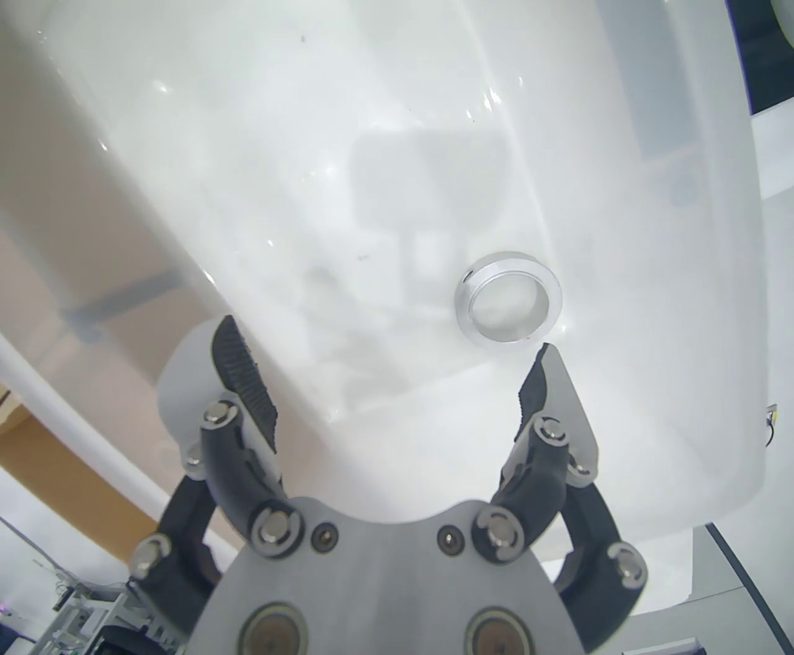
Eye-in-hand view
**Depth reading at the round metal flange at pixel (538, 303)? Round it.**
0.15 m

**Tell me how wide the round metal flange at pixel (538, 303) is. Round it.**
0.05 m

